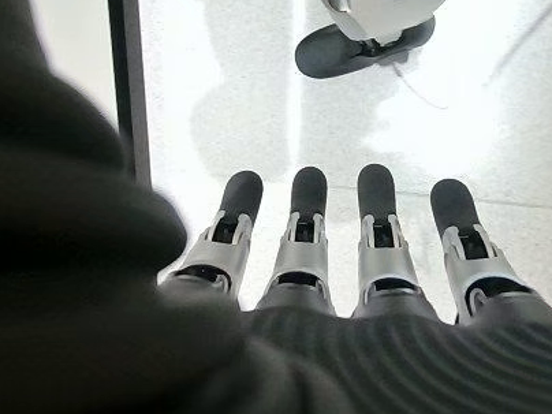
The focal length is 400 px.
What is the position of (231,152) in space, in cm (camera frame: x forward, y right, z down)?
(63.1, -6.8, -8.5)

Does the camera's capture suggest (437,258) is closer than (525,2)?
No

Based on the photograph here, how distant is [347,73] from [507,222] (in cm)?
30.4

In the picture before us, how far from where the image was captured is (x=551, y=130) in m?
0.495

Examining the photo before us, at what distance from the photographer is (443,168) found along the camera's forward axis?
0.551 m

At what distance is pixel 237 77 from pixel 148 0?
0.545 ft

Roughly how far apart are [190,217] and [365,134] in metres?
0.318

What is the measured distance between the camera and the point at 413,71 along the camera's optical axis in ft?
1.708

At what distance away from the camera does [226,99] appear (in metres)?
0.607

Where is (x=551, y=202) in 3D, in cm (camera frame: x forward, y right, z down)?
(52.3, 36.9, -0.5)

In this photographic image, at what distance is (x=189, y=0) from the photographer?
57.8 centimetres

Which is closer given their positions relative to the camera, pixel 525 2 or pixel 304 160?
pixel 525 2

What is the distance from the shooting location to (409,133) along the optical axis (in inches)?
21.58

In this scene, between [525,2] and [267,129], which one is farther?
[267,129]

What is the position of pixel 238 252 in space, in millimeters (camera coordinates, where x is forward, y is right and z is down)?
(114, -10, 12)

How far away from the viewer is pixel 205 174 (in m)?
0.654

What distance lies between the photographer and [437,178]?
55.8 centimetres

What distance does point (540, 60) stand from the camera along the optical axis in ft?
1.552

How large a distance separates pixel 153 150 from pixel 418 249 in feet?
1.450

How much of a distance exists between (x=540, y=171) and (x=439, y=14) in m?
0.245

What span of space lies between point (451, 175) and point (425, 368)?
1.772ft
